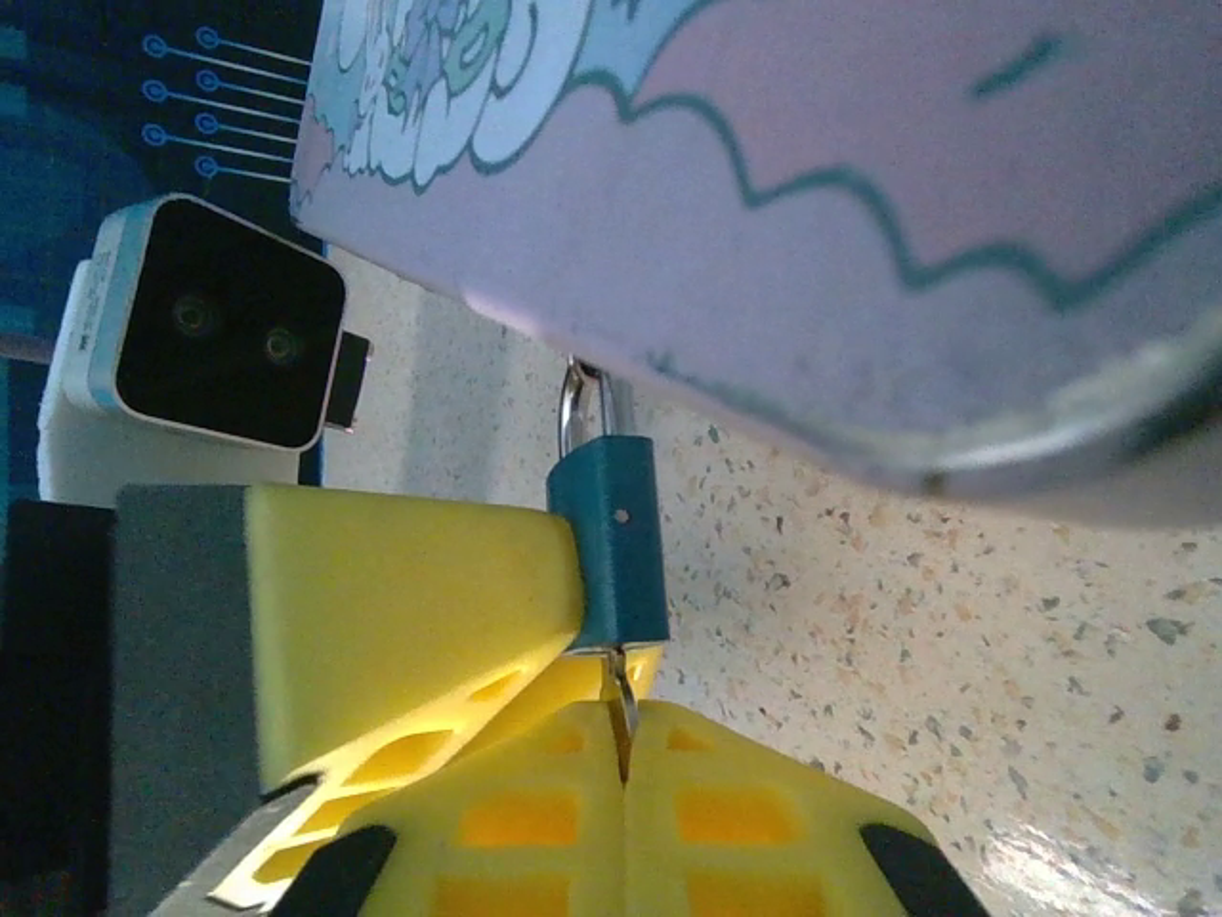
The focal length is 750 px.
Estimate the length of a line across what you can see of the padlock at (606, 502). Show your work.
Physical size ≈ 1.5 cm
Endpoints: (548, 508), (656, 498)
Apparent size = √((656 − 548)² + (508 − 498)²) = 108 px
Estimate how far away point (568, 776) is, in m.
0.072
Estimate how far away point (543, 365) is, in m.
0.256
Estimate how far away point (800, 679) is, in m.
0.151
